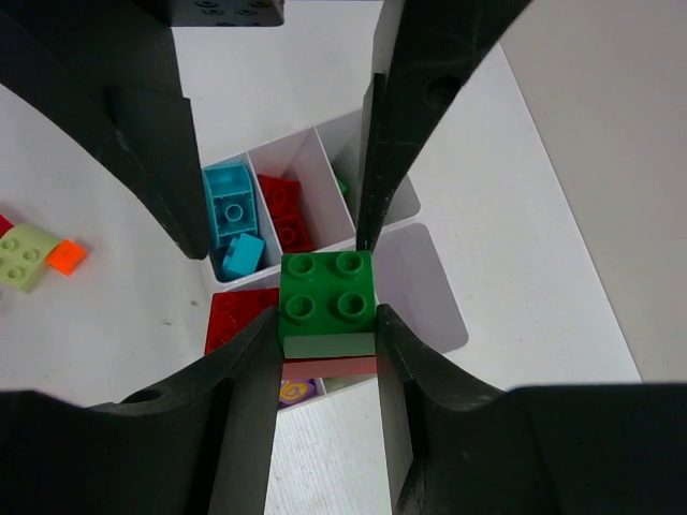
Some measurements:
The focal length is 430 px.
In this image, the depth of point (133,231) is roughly 36.1 cm.
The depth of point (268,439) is 11.6 cm.
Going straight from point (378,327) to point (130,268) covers 29.3 cm.
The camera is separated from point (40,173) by 34.8 cm.
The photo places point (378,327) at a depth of 12.9 cm.
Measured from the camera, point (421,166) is 49.4 cm away.
